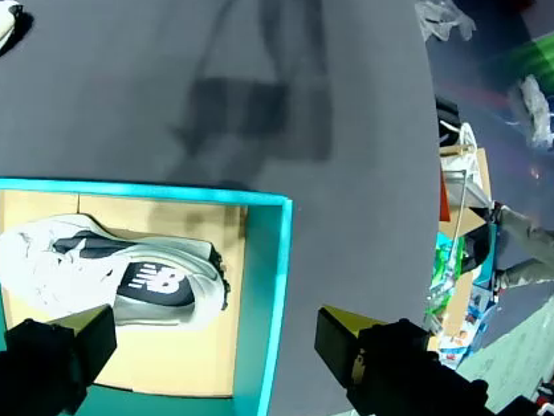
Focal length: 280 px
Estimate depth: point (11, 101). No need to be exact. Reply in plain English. Point (11, 101) is at a depth of 10 in.
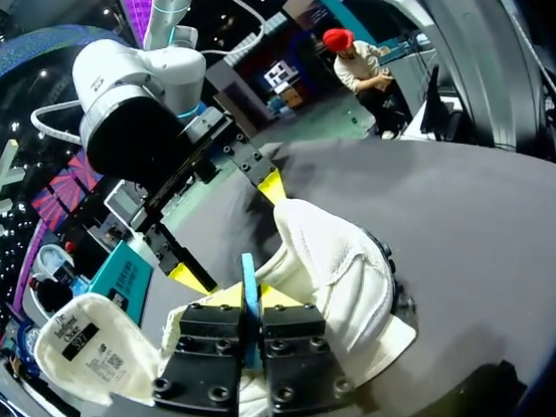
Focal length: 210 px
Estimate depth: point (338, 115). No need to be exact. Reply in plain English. Point (338, 115) is at a depth of 115 in.
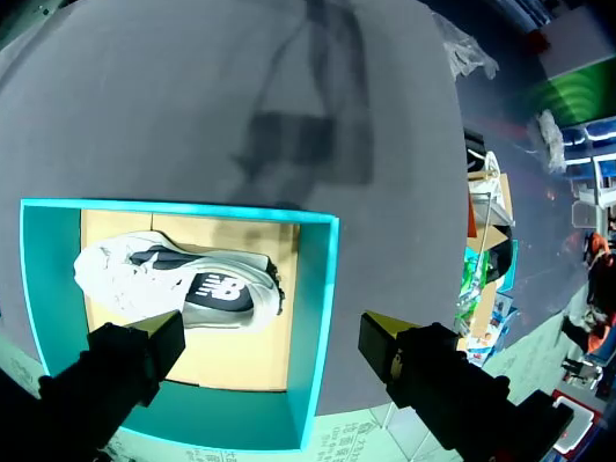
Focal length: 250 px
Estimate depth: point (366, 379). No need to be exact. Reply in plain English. Point (366, 379) is at a depth of 15 in.
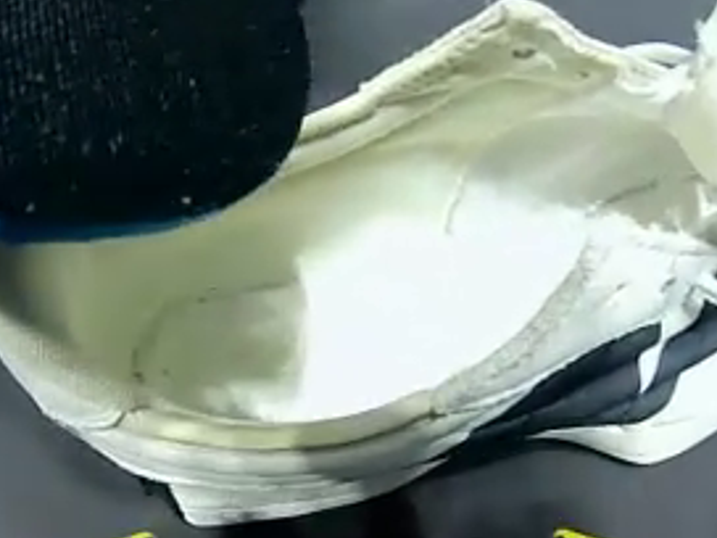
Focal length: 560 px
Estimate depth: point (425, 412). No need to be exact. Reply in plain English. Point (425, 412) is at a depth of 4 in.
